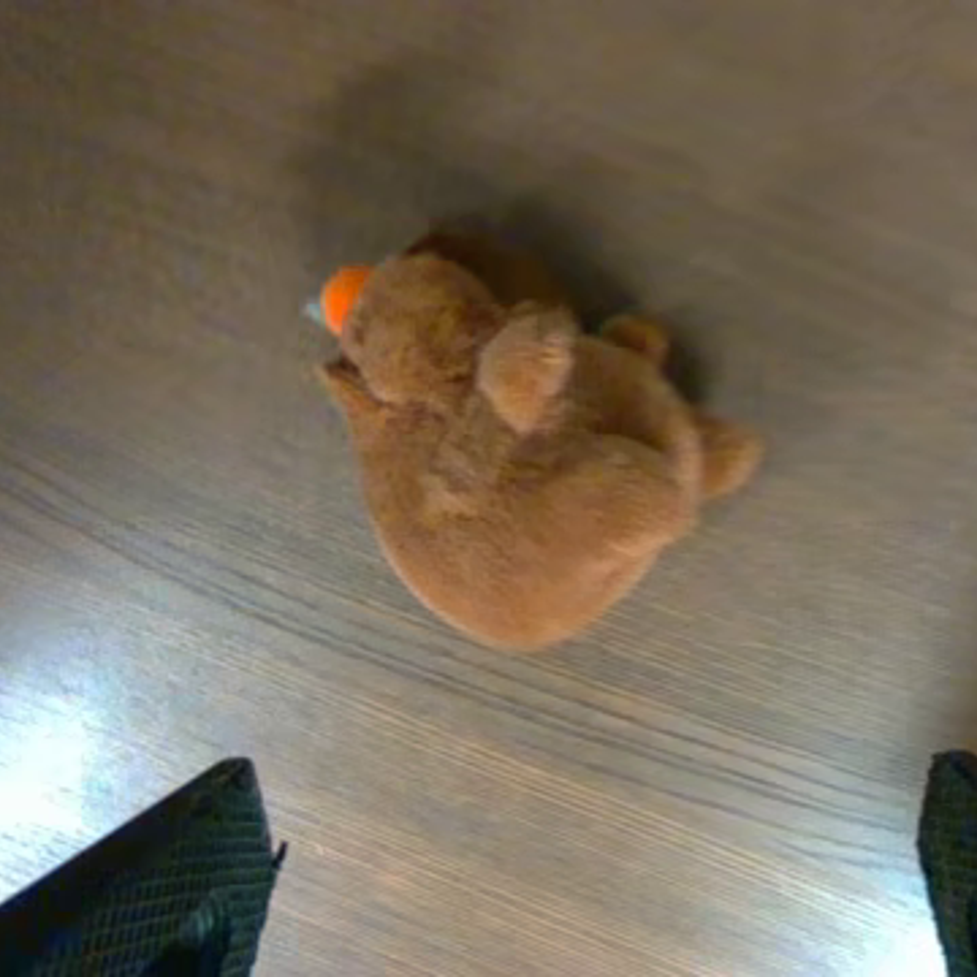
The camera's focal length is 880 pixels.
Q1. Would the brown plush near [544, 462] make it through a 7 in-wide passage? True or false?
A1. True.

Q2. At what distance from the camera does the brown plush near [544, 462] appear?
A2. Approx. 0.214 m.

